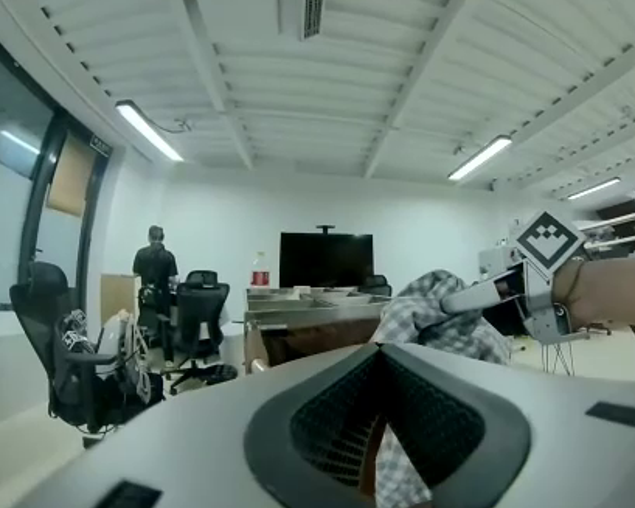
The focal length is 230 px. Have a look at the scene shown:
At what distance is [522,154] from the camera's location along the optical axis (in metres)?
2.55

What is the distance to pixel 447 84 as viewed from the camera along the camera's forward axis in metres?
1.67

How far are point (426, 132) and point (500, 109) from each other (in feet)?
3.17

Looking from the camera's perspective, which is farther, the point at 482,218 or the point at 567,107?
the point at 482,218

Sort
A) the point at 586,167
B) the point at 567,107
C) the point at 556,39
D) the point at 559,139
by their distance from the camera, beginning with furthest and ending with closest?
the point at 586,167 → the point at 559,139 → the point at 567,107 → the point at 556,39

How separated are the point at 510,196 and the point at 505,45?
356.6cm

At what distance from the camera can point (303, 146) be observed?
325.9 centimetres

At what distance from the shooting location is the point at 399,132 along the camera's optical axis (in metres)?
2.58

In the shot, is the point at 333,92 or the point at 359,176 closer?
the point at 333,92

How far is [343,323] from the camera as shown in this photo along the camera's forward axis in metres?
0.56

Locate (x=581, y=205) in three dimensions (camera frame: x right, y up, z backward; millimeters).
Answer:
(5981, 960, -3140)

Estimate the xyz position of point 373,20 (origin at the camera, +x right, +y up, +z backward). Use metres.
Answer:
(0.297, 1.707, -1.204)

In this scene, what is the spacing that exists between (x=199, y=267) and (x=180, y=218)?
0.80 meters

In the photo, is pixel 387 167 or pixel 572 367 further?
pixel 387 167

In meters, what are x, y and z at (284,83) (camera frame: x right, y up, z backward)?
(-0.406, 1.651, -2.008)

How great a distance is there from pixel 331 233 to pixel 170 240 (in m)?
2.44

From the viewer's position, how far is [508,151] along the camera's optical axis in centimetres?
236.7

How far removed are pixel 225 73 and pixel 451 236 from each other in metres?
3.87

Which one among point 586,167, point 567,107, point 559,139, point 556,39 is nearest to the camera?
point 556,39

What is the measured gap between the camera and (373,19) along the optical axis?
1.19 m

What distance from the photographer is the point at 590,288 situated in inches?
5.59

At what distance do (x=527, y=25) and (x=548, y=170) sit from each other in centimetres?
324.1

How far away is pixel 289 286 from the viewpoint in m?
3.06
